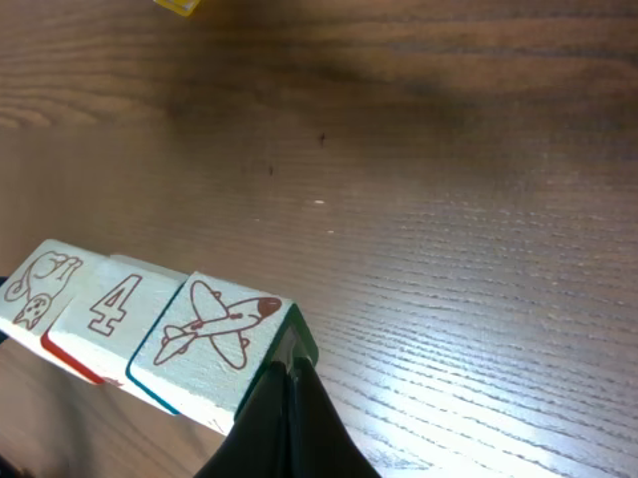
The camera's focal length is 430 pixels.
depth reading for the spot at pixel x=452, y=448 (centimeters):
21
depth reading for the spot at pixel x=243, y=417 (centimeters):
7
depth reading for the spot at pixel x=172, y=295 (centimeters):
10
